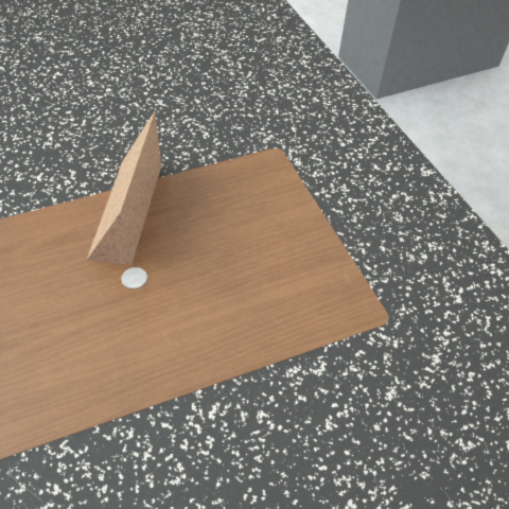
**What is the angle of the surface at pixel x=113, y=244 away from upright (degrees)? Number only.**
0

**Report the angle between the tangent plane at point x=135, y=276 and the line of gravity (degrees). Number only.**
90

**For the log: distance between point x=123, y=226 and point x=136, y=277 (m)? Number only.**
0.050

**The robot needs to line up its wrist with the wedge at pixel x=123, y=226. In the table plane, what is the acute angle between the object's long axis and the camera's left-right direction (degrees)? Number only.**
84

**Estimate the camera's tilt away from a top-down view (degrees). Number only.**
38

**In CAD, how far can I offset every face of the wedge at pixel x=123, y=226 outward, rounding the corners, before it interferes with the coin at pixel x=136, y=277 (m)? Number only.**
0.004

